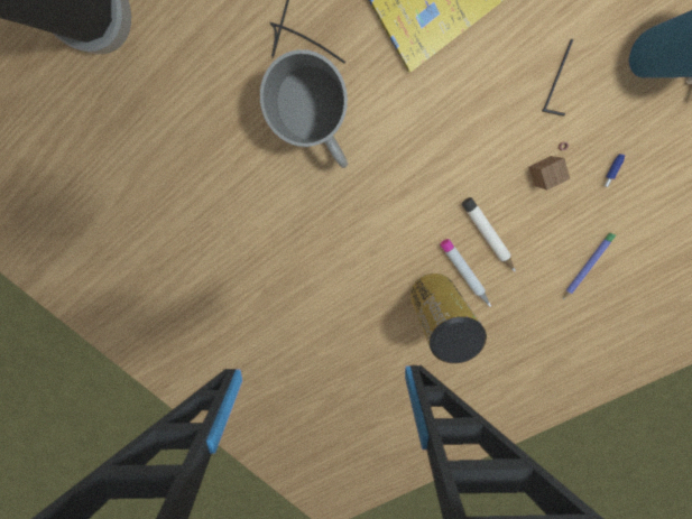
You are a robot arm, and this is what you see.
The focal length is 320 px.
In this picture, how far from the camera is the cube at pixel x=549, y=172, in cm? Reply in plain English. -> About 39.3 cm.
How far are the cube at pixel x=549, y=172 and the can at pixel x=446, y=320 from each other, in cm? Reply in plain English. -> Around 21.9 cm, point to point.
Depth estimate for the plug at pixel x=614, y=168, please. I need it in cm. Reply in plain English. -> Approximately 41.2 cm.
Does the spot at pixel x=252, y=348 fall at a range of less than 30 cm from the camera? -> no
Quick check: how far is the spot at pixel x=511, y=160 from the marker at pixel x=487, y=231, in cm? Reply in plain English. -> About 9.3 cm.
